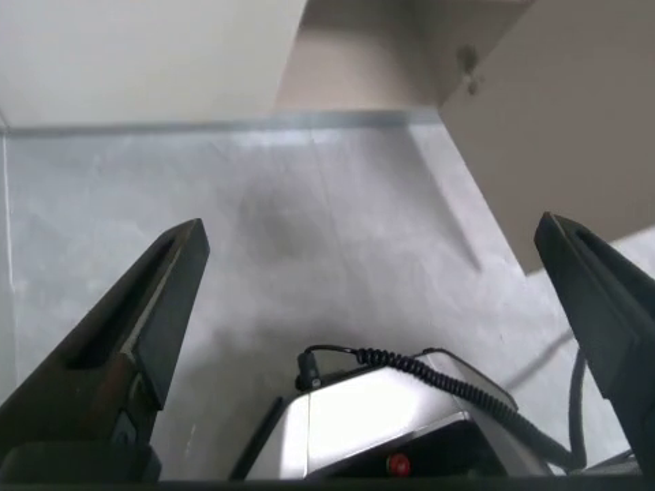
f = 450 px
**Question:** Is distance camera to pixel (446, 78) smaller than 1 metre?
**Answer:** yes

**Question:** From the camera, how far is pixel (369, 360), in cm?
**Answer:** 57.2

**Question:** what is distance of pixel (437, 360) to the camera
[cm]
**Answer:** 59.6

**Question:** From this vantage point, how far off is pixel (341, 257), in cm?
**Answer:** 86.1

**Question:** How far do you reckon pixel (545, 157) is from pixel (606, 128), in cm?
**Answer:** 10.9

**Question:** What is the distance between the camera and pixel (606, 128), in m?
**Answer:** 0.631

